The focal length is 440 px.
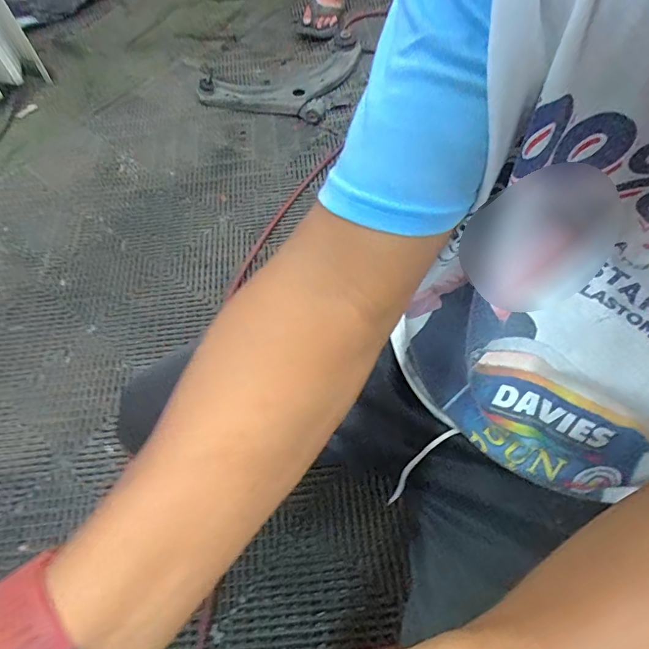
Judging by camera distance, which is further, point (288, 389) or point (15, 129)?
point (15, 129)

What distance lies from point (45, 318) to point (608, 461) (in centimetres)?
105.0

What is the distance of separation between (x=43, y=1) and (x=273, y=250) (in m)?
1.328

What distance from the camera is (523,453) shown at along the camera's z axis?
373mm

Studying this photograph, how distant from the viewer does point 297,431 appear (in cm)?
23.1

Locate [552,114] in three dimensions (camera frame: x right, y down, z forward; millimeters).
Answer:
(108, -100, 209)

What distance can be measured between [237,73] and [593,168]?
136.3cm

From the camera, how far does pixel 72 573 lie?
17.2cm

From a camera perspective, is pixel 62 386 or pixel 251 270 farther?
pixel 251 270

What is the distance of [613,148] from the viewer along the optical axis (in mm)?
221

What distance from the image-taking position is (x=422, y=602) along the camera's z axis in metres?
0.429

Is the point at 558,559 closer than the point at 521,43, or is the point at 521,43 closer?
the point at 521,43

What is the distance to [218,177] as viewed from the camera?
1.159m

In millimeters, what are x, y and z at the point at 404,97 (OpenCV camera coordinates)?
(39, -112, 218)

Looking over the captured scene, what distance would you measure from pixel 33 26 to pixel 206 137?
0.919 meters

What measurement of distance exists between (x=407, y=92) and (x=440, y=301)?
188mm

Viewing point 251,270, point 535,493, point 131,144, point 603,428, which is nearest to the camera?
point 603,428

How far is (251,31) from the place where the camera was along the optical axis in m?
1.478

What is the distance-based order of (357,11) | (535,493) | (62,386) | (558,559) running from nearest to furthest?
(558,559), (535,493), (62,386), (357,11)

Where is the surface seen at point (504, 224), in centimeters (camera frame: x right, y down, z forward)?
(10.7, -5.9, 26.1)

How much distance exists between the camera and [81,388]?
0.884 m

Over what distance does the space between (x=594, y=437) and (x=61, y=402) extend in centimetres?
89.7

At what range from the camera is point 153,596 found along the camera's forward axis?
184 millimetres
